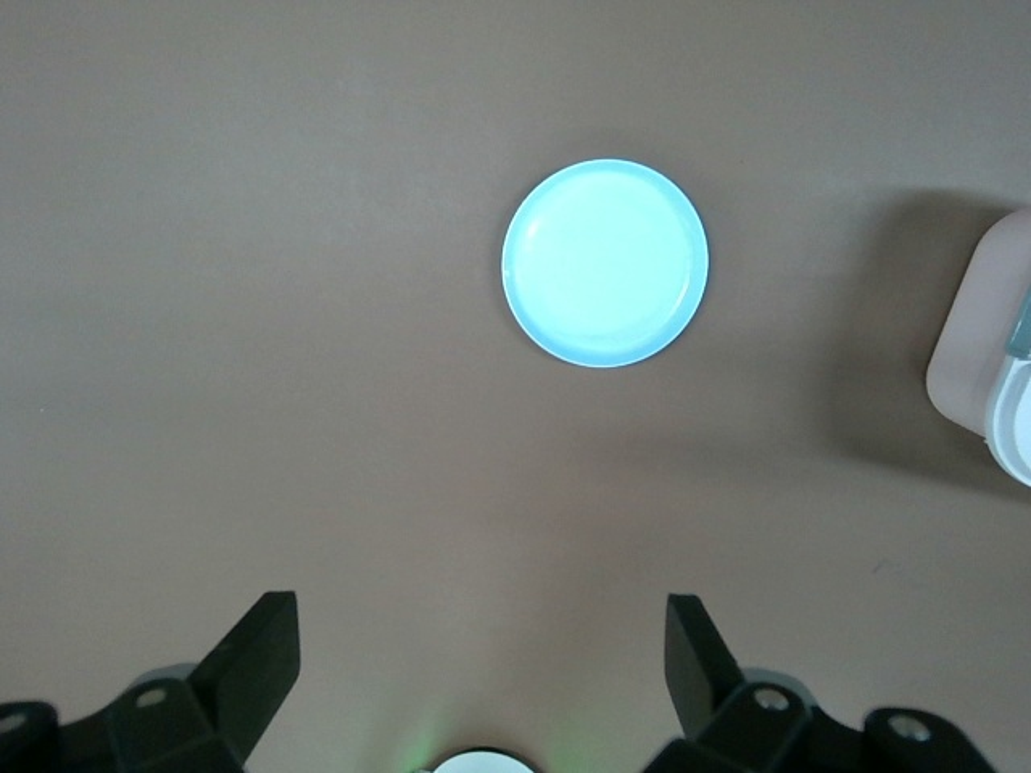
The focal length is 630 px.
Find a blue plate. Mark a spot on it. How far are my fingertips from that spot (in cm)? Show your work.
Where the fingertips would meet: at (481, 629), depth ≈ 16.4 cm
Blue plate: at (606, 250), depth ≈ 57.5 cm
Ahead = object depth − fingertip depth = 57.5 − 16.4 = 41.1 cm
Right of the fingertips ≈ 8.9 cm
Down from the fingertips ≈ -19.4 cm
Straight-line distance = √(ahead² + right² + down²) = √(41.1² + 8.9² + (-19.4)²) = 46.3 cm
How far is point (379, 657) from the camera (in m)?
0.691
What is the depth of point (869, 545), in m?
0.622
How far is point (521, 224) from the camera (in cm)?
57.0
